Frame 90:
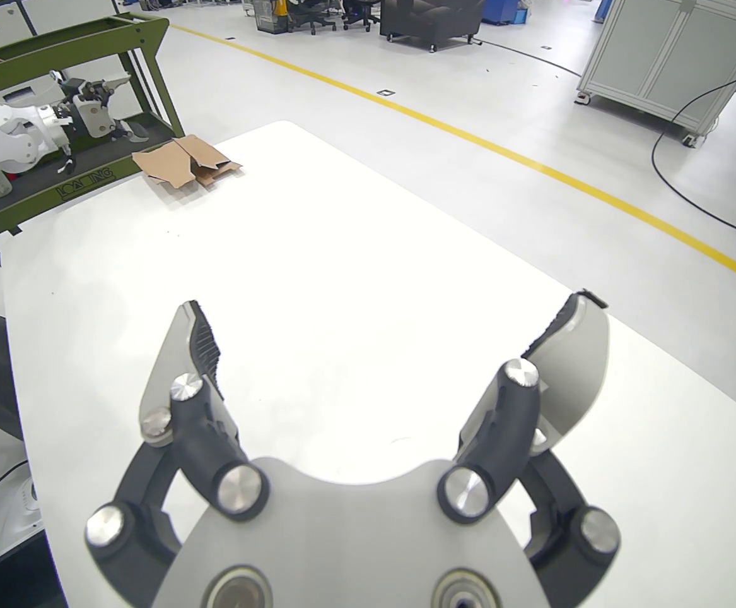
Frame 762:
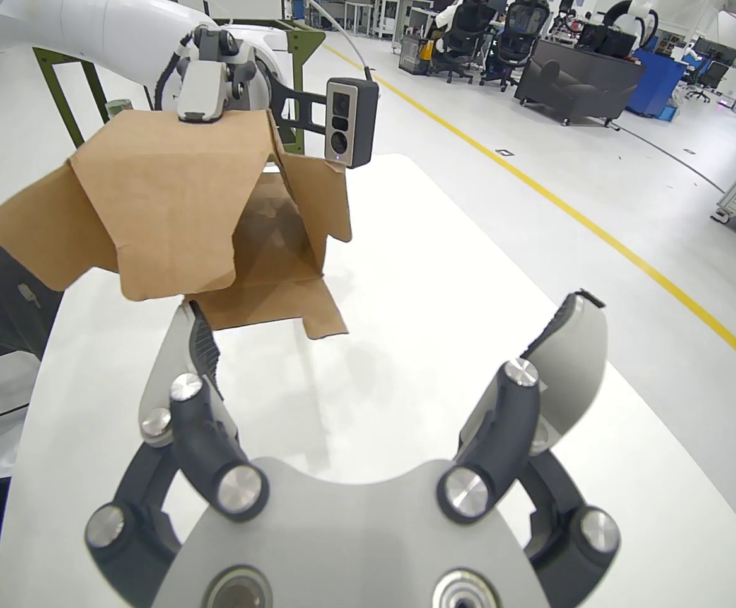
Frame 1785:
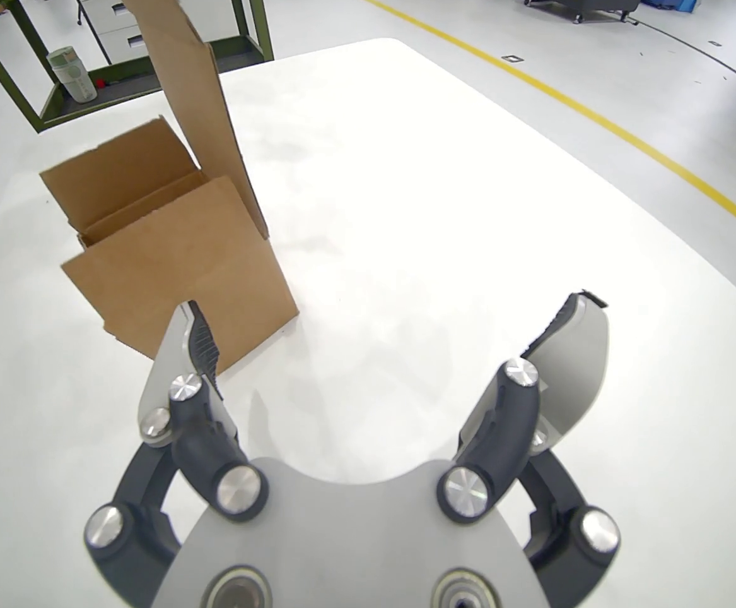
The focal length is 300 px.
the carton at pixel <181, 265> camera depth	14.2cm
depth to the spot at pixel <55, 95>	76.6cm
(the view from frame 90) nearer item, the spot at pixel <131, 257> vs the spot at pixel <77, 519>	the spot at pixel <77, 519>
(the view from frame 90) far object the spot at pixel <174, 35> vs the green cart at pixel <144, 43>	the spot at pixel <174, 35>
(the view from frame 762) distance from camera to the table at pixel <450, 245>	46.2cm
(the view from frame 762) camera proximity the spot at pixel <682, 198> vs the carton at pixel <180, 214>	the carton at pixel <180, 214>
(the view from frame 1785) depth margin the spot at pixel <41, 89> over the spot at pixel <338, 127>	145.6cm
